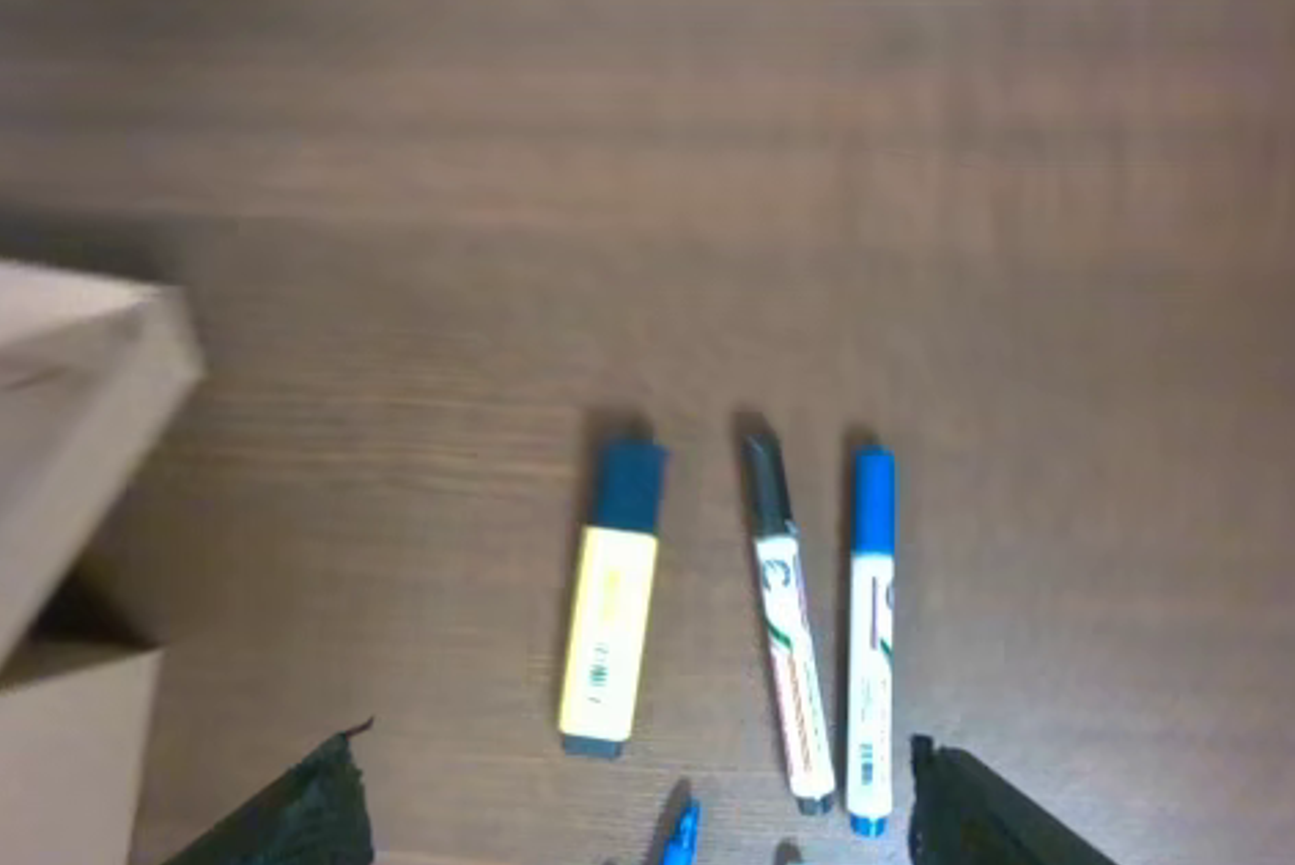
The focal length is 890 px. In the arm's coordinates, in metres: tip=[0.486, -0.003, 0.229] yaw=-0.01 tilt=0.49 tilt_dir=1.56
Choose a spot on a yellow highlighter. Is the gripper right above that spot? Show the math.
Yellow highlighter: at (618, 545)
Going straight down, the gripper lands at: (644, 599)
Error right in the picture ≈ -0.010 m
Error up in the picture ≈ 0.019 m
Picture right, in the arm's axes = (cos(yaw), sin(yaw)) = (cos(-0.01), sin(-0.01)) = (1.000, -0.010)
Picture up, in the arm's axes = (-sin(yaw), cos(yaw)) = (0.010, 1.000)
Move = error right · picture right + error up · picture up = -0.010 · (1.000, -0.010) + 0.019 · (0.010, 1.000) = (-0.010, 0.019) m
Target = tip + move = (0.486, -0.003) + (-0.010, 0.019) = (0.476, 0.016) m
Length of the move = √((-0.010)² + 0.019²) = 0.021 m
Lined up (within 0.02 m)? 0.021 ≥ 0.02, so no
